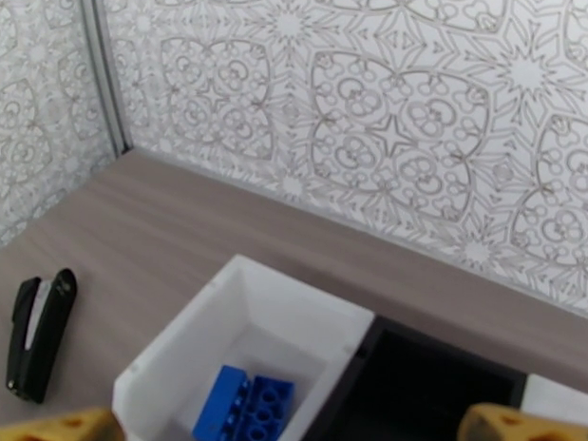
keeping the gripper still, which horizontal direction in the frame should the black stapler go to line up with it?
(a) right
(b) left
a

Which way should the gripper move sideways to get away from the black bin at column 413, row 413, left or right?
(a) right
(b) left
b

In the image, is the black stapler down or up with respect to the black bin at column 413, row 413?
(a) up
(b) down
a

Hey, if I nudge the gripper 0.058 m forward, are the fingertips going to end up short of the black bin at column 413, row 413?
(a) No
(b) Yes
b

